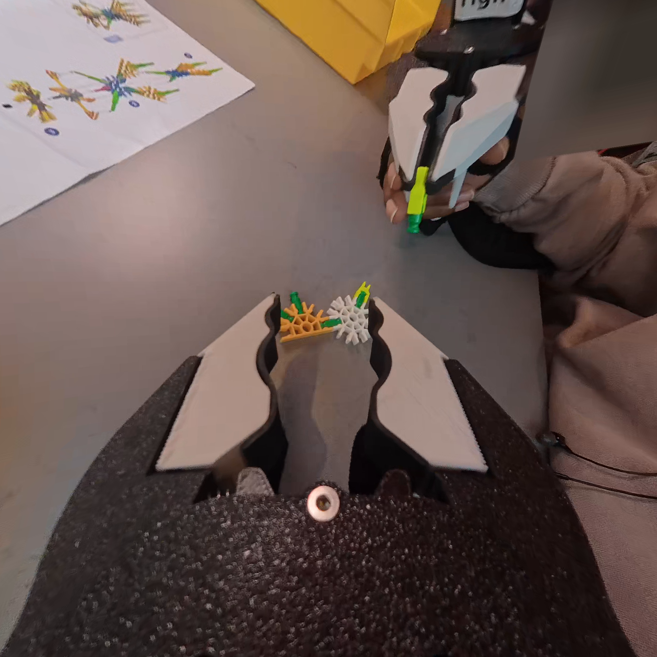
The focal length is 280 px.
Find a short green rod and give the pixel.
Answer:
(413, 224)

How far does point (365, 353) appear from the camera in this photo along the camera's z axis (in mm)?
203

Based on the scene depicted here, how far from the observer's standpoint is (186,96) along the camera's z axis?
22.9 cm

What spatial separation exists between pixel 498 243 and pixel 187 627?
1.194ft

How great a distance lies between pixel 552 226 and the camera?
29.4cm

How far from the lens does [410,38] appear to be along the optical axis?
354 mm

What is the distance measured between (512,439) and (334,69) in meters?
0.442

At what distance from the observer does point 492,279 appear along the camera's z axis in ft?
0.999

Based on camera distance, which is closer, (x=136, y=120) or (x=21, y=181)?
(x=21, y=181)

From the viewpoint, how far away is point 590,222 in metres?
0.289

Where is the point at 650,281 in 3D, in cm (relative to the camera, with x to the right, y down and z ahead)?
(33.4, -4.9, 28.6)

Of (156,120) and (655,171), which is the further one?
(655,171)

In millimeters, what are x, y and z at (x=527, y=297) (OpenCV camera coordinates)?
(229, -36, 318)

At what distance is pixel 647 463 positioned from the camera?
187 mm

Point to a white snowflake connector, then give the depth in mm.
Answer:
(350, 320), 202 mm

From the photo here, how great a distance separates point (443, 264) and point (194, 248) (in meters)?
0.229

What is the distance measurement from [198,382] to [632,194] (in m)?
0.440

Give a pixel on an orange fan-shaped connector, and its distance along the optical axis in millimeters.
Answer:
(303,322), 184 millimeters

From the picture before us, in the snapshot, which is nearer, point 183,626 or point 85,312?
point 183,626

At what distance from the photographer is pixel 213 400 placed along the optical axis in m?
0.078
